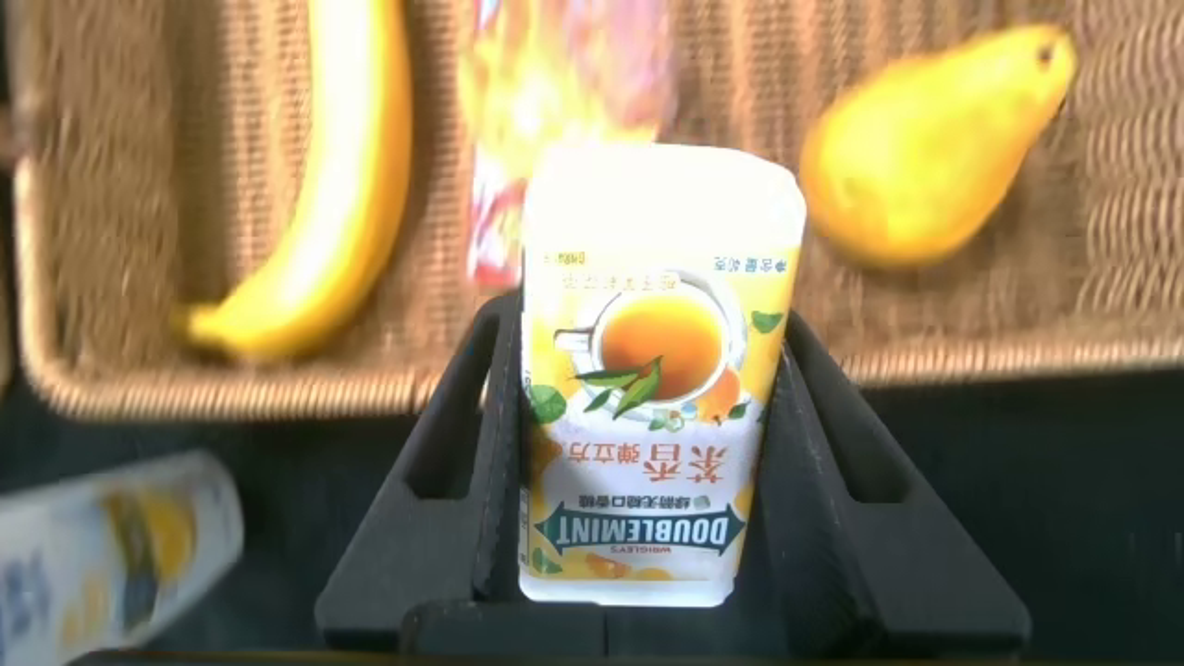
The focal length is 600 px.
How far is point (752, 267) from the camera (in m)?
0.084
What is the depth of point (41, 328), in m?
0.201
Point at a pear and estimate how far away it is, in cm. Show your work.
Location: (924, 158)
Opposite edges: (881, 70), (1005, 195)
Size in the image = √((1005 − 881)² + (195 − 70)²) = 176 px
Real size ≈ 5.6 cm
Depth = focal length × real size ÷ size in the image = 600 × 5.6 ÷ 176 = 19.1 cm
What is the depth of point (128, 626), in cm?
20.5
